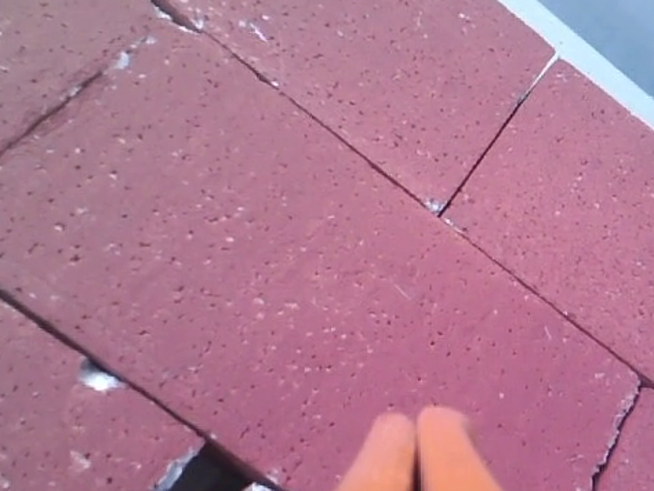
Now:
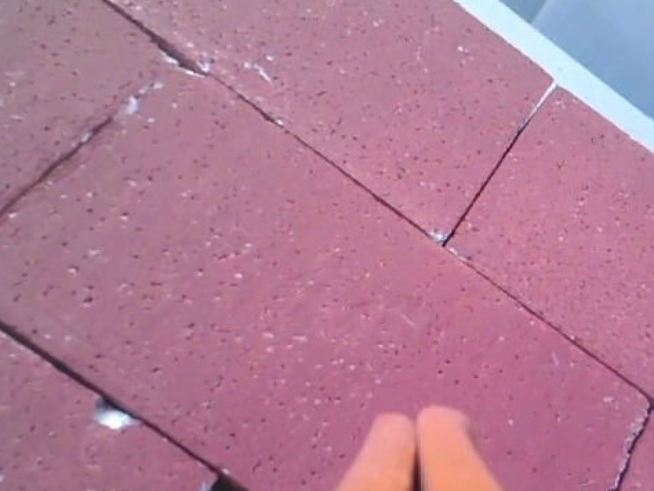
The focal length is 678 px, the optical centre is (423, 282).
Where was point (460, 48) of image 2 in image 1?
[461, 15]
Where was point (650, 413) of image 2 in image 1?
[641, 390]
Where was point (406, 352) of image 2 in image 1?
[398, 322]
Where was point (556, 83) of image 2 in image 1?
[558, 55]
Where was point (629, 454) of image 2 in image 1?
[619, 430]
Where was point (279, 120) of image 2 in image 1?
[274, 82]
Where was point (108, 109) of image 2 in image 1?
[98, 63]
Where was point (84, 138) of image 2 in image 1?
[73, 92]
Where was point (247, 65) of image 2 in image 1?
[242, 24]
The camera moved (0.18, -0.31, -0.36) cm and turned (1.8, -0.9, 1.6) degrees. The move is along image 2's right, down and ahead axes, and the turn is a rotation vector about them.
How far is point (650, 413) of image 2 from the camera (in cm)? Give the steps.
Same point in image 1: (641, 390)
Lens distortion: small
With the camera's turn undone = (641, 390) rotated by (-1.8, 0.9, -1.6) degrees = (657, 406)
Shift in x = 657 - 650 = 7 px, too small to triangulate
Depth ≈ 28.4 cm
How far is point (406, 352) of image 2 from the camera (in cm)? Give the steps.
Same point in image 1: (398, 322)
Lens distortion: small
With the camera's turn undone = (398, 322) rotated by (-1.8, 0.9, -1.6) degrees = (410, 344)
Shift in y = 344 - 352 = -8 px, too small to triangulate
Depth ≈ 25.7 cm
